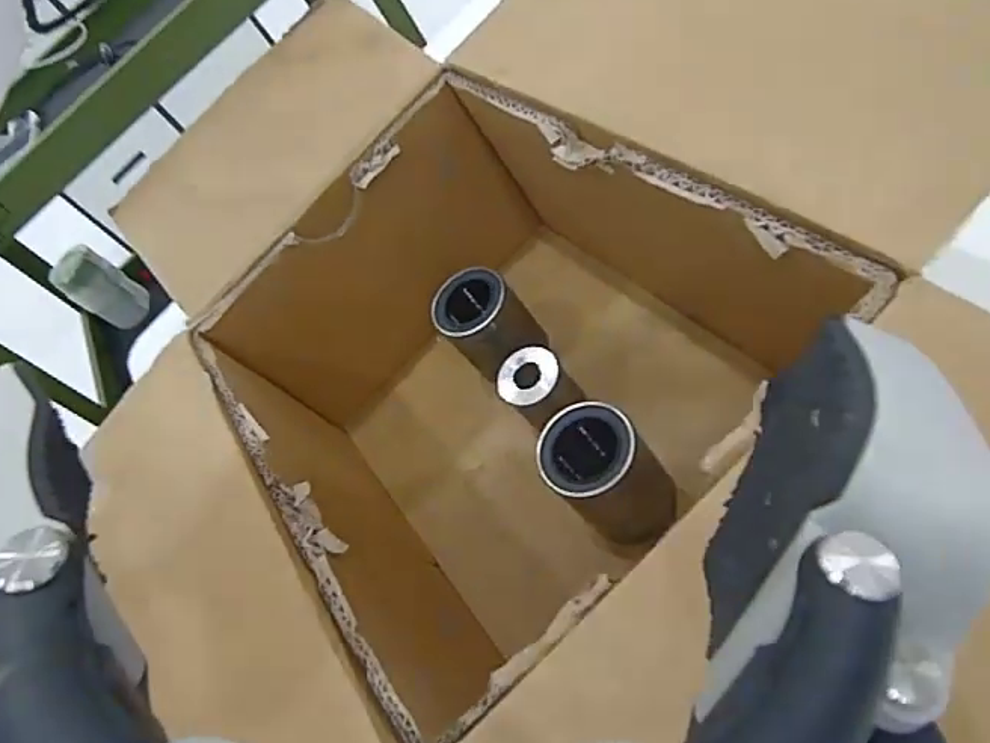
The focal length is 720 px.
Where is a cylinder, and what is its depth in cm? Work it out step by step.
Pixel: (593, 455)
Edge pixels: (576, 506), (641, 441)
Apparent span = √((641 - 576)² + (506 - 441)²) = 92 px
Physical span ≈ 4.4 cm
Distance = focal length · physical span / apparent span = 720 · 4.4 / 92 = 34.4 cm
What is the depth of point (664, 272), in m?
0.409
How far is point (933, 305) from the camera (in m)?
0.219
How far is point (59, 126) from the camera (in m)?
0.731
